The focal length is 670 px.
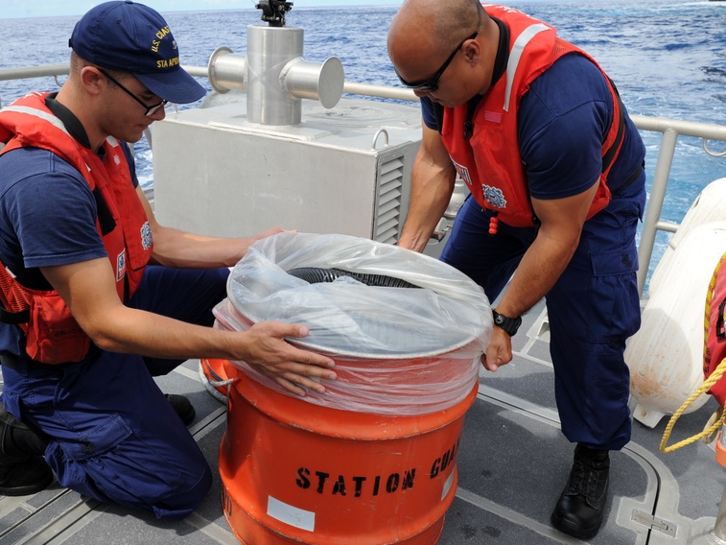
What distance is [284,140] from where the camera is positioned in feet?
9.69

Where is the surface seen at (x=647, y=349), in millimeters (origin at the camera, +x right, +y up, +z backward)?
(1083, -293, -2622)

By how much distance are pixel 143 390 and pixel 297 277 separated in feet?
2.04

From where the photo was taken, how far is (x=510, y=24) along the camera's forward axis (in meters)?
1.86

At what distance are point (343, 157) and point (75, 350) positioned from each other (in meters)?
1.44

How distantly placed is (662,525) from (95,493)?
68.6 inches

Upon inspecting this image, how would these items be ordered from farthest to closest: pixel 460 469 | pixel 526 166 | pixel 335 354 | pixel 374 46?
pixel 374 46 > pixel 460 469 > pixel 526 166 > pixel 335 354

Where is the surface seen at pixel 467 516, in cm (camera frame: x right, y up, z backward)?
(32, -76, -212)

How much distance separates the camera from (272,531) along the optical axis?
1.81 m

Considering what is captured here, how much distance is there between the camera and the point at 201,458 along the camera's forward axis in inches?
82.0

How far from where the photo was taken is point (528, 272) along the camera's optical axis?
182cm

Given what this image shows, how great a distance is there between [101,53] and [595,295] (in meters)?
1.52

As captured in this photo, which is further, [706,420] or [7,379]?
[706,420]

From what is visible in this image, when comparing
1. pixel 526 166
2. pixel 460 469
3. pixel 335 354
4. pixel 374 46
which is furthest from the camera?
pixel 374 46

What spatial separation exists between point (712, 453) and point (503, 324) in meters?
1.21

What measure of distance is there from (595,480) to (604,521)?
0.43 ft

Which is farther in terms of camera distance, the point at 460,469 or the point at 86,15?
the point at 460,469

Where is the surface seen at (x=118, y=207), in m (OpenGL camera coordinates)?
(-0.71, 0.19, -1.89)

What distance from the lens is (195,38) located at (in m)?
46.9

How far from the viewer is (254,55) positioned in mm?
2987

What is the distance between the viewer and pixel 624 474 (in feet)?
7.87

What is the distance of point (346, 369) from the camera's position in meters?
1.53

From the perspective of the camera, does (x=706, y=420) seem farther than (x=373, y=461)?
Yes
